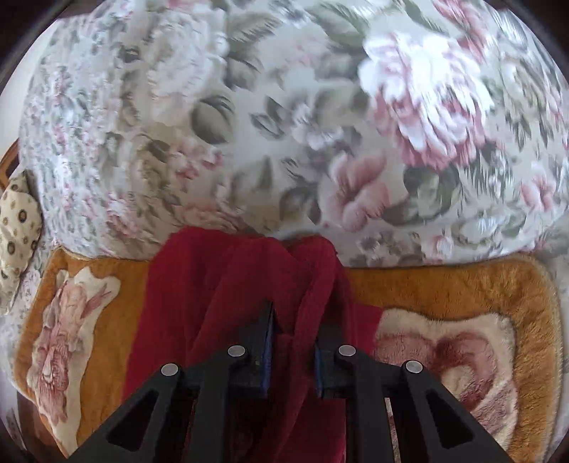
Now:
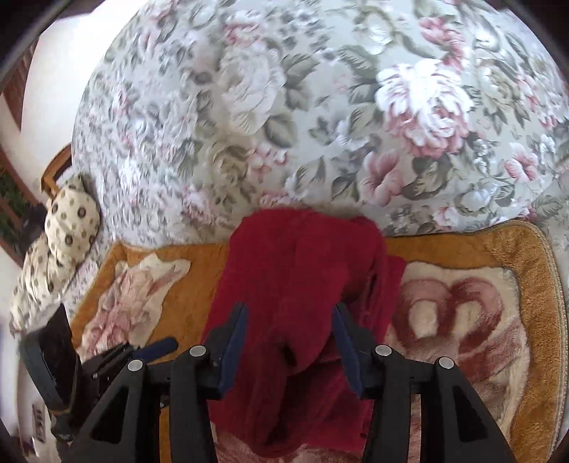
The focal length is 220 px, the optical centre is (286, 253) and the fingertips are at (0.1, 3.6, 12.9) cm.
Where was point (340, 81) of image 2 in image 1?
[308, 47]
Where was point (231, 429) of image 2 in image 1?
out of view
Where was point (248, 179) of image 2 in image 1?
[170, 187]
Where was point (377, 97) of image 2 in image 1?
[361, 74]
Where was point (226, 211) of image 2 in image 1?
[150, 225]
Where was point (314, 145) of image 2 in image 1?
[258, 140]
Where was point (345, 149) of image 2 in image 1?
[303, 146]
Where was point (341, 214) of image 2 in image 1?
[293, 239]
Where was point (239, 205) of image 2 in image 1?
[162, 219]
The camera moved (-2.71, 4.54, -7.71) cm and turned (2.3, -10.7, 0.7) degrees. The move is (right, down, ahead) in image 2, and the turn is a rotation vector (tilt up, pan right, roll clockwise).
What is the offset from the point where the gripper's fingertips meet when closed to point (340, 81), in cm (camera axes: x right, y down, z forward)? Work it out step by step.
Same point in image 1: (308, 47)
Lens distortion: too large to triangulate
Depth ≈ 19.2 cm
Right of the camera ≈ 6.3 cm
Down from the camera ≈ -20.0 cm
From the fingertips = (right, down, depth) - fingertips = (6.3, -20.0, 19.2) - (0.1, 3.6, 12.9) = (6.2, -23.6, 6.3) cm
Is that point where the fingertips would close? no
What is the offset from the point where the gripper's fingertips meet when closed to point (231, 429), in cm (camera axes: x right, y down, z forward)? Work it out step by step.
Same point in image 1: out of view, so can't triangulate
Depth ≈ 14.2 cm
Right of the camera ≈ -4.8 cm
Down from the camera ≈ 15.4 cm
From the fingertips = (right, down, depth) - fingertips = (-4.8, 15.4, 14.2) - (0.1, 3.6, 12.9) = (-4.9, 11.8, 1.3) cm
Is that point where the fingertips would close? no
